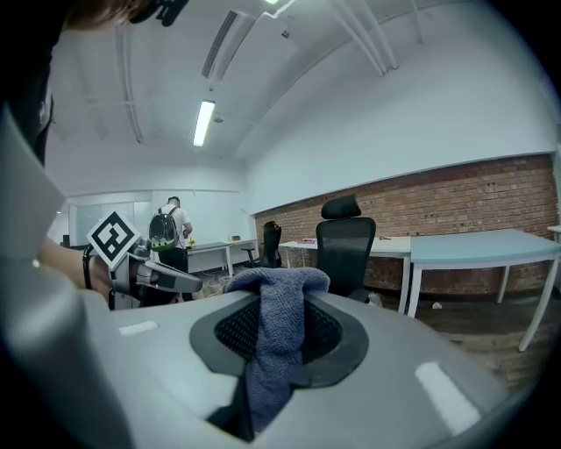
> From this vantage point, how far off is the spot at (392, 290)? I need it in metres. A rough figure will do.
1.25 m
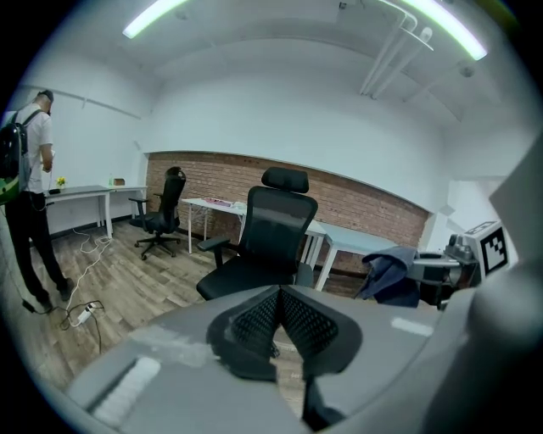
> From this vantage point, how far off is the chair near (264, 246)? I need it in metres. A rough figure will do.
0.91 m
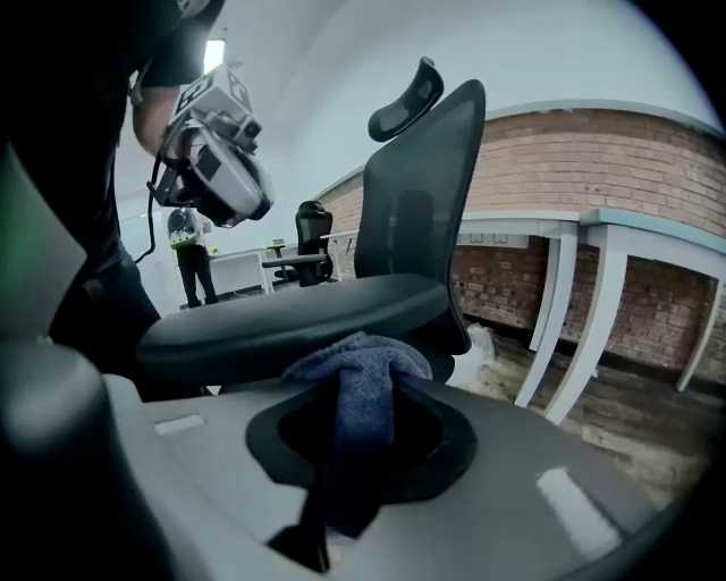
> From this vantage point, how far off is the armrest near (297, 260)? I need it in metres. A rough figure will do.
0.57 m
